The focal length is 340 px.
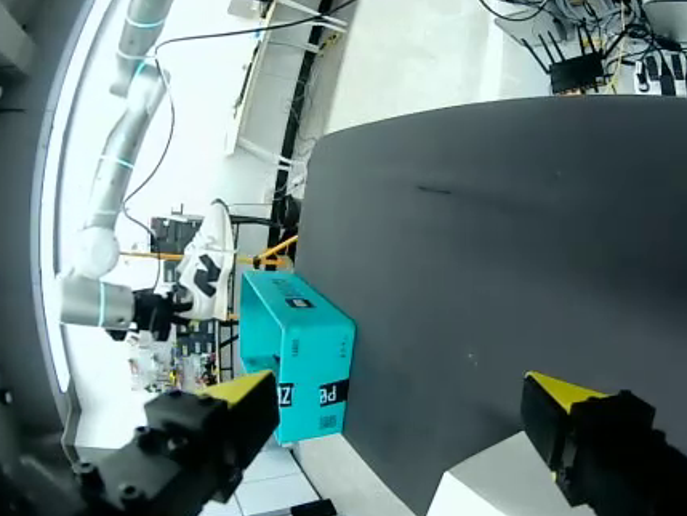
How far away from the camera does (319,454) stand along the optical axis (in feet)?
8.747

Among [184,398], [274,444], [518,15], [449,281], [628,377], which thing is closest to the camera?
[184,398]

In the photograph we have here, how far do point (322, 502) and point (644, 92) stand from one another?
11.418 feet

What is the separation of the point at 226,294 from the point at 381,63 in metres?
2.026

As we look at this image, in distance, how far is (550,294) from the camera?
0.318 metres

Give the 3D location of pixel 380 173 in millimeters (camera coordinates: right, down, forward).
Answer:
(68, -161, 627)

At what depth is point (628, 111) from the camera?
0.229m

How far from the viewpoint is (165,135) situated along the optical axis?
2.754m

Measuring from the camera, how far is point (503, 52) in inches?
47.15

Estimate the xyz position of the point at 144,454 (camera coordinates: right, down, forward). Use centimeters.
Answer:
(-5.1, 4.6, 6.1)

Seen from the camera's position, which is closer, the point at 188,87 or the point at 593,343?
the point at 593,343

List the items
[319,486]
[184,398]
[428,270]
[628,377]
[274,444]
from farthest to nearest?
1. [274,444]
2. [319,486]
3. [428,270]
4. [628,377]
5. [184,398]

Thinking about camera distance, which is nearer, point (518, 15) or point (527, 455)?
point (527, 455)

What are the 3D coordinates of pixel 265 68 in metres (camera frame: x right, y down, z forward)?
(-0.895, -1.963, 3.079)

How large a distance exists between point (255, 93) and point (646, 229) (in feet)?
11.668

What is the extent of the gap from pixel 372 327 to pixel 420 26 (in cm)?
197.9

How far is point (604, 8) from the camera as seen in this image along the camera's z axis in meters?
0.599

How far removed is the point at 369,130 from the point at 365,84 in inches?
73.35

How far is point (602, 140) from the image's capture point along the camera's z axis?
0.260 metres

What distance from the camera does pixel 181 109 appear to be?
278.9cm

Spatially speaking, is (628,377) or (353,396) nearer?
(628,377)

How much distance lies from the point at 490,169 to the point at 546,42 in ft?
2.847

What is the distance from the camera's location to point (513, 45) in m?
1.146
